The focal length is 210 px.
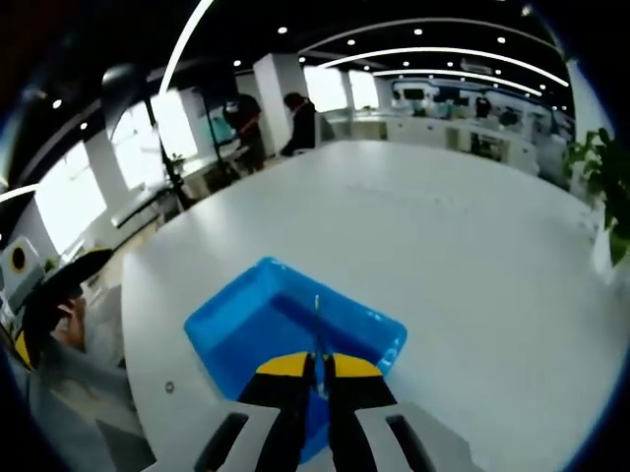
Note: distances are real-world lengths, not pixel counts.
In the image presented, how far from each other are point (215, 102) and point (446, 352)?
1.980 m

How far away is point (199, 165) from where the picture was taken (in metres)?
1.745

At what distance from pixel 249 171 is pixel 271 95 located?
1970mm

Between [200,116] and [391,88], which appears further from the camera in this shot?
[391,88]

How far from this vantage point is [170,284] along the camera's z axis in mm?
310

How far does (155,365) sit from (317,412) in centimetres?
22.0

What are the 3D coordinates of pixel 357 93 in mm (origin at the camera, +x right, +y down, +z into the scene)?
(1009, -3964, 4059)

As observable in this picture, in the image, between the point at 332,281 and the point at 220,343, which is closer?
the point at 220,343

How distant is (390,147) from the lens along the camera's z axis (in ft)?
2.531

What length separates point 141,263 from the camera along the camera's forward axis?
405mm

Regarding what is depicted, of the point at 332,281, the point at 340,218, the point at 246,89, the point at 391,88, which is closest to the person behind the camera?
the point at 332,281

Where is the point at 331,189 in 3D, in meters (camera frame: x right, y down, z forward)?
(0.033, -0.151, 0.487)

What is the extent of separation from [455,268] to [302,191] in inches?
15.65

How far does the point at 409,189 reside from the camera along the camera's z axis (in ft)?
1.400

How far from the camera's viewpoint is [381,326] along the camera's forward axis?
145 mm

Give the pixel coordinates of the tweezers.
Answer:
(317, 333)

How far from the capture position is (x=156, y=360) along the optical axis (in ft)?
0.613

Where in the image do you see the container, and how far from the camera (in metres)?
(256, 319), 0.225 metres

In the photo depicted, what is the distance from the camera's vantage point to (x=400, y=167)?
1.803ft
